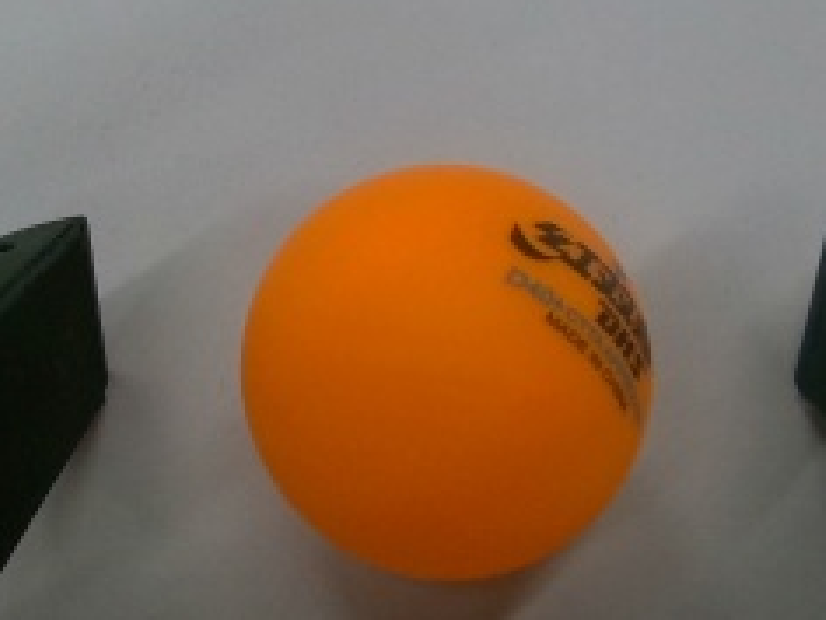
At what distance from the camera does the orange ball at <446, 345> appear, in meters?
0.061m.
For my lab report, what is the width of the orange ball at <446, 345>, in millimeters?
37mm.
